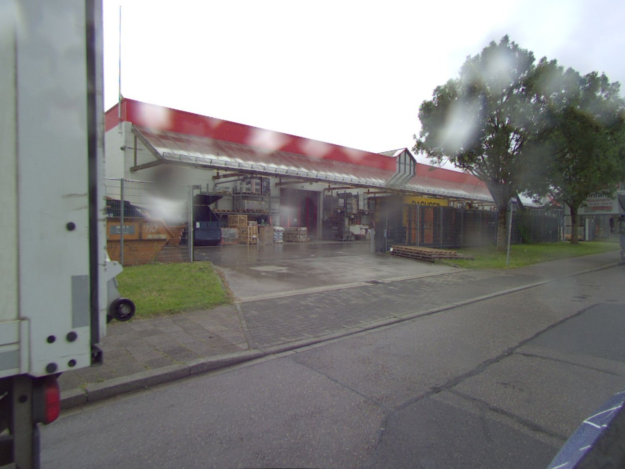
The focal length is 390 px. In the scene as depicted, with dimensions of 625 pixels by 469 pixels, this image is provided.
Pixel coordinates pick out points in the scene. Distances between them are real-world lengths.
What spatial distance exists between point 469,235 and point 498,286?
50.7 ft

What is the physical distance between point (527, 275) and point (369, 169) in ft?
98.3

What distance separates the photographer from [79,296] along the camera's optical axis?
6451mm

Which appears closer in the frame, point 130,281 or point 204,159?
point 130,281

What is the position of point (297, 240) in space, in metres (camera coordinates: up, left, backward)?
(-0.48, 1.17, -29.96)

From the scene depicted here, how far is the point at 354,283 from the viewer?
9975 millimetres

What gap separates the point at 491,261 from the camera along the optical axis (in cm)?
1602

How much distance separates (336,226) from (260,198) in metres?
7.38

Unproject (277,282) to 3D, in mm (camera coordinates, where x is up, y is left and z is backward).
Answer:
(-1124, 869, -9379)

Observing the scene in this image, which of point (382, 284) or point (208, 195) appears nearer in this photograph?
point (382, 284)

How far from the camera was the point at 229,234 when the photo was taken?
78.1 ft

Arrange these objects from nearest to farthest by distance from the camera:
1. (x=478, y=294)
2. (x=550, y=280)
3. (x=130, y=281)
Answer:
(x=130, y=281) → (x=478, y=294) → (x=550, y=280)

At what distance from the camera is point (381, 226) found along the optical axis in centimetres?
1929

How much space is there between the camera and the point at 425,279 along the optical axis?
36.3 ft

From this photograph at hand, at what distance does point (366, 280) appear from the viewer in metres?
10.6

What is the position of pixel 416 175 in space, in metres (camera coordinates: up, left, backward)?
(6.92, -12.56, -48.17)

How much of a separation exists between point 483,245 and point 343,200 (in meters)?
14.1

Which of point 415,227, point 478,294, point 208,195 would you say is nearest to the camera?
point 478,294

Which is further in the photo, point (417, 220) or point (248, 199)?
point (248, 199)

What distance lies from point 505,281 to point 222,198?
70.7ft

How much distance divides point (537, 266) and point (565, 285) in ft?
18.7

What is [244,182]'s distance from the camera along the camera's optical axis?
28.5 meters

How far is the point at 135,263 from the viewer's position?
454 inches
